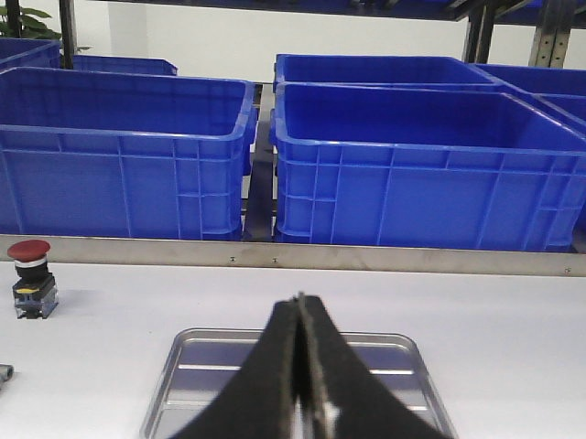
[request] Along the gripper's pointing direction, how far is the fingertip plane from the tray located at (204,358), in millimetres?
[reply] 250 mm more.
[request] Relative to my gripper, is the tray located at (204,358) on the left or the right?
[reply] Left for the tray located at (204,358).
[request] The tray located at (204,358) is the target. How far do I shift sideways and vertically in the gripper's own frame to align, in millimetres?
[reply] You'd move 85 mm left and 210 mm down.
